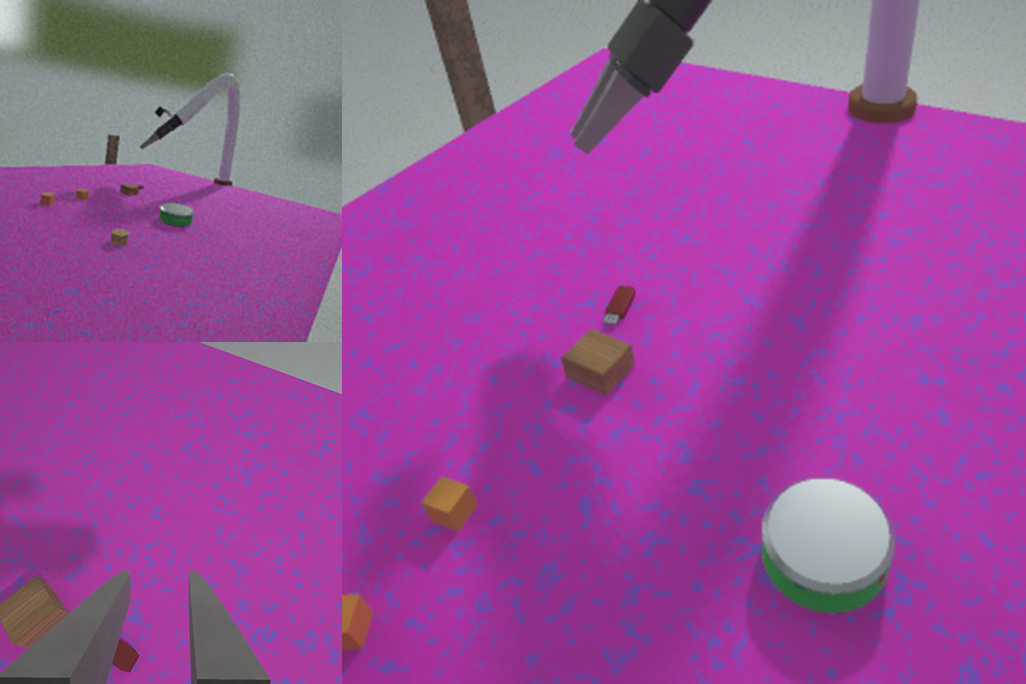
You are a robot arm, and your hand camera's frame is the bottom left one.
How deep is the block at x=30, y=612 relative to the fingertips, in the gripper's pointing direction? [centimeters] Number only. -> 10.9
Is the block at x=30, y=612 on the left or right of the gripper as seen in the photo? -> left
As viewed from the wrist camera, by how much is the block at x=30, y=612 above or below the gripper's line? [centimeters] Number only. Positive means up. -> -8.0
